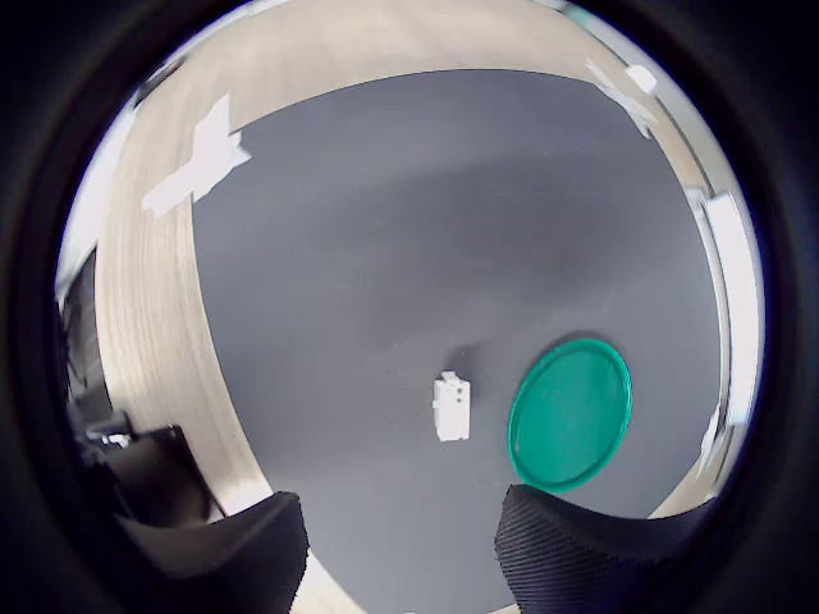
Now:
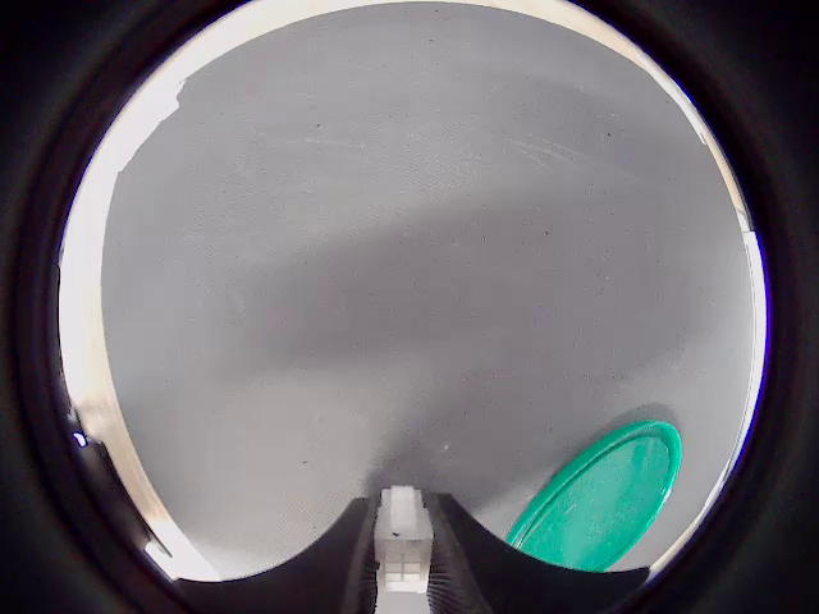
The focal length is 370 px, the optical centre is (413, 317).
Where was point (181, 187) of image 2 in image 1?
[285, 219]
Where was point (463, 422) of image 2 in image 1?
[470, 337]
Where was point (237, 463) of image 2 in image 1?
[342, 384]
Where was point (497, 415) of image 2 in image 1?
[487, 332]
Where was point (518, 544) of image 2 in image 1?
[517, 422]
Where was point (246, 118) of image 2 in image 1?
[325, 177]
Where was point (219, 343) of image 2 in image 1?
[333, 309]
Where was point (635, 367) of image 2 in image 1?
[567, 306]
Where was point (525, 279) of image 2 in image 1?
[492, 263]
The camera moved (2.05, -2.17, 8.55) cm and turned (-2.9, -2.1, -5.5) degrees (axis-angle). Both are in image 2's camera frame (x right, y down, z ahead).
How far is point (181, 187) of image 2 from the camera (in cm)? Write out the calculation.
Match in image 1: (285, 219)
Lens distortion: too large to triangulate
Depth by eye ≈ 7.8 cm
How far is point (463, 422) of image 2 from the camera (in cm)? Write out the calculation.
Match in image 1: (470, 337)
Lens distortion: small
Corrected for the turn = (470, 337) rotated by (2.9, 2.1, 5.5) degrees = (483, 324)
Disparity in y = 324 - 422 = -98 px
Pixels from centre = 324 - 317 = 7 px
Depth = (focal length * move down - pixels from centre * move ahead) / disparity = (370 * (-2.17) - 7 * 8.55) / (-98) = (-802.9 - 59.85) / (-98) = -862.75 / (-98) = 8.8 cm
